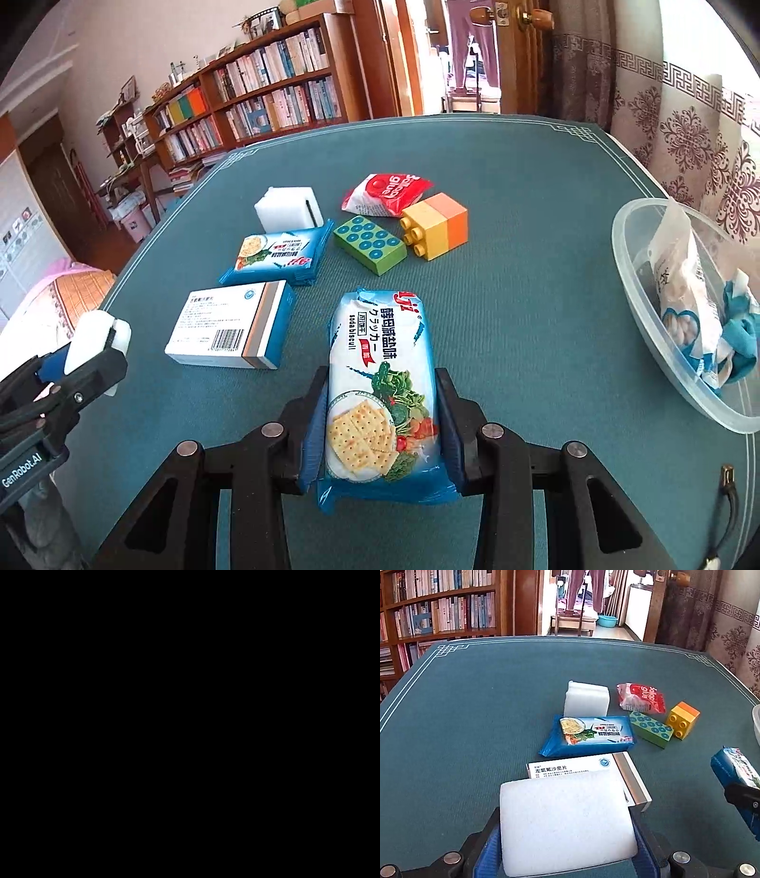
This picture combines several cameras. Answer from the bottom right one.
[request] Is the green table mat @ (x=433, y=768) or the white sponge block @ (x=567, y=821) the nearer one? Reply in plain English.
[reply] The white sponge block is closest.
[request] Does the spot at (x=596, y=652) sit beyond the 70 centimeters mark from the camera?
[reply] No
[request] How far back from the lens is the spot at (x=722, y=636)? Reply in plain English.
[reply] Close to 73.8 centimeters.
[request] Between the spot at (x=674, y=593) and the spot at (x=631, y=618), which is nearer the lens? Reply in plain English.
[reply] The spot at (x=674, y=593).
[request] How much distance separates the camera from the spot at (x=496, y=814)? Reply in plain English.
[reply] About 10.0 centimeters from the camera.
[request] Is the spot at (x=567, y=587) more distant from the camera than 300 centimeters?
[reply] No
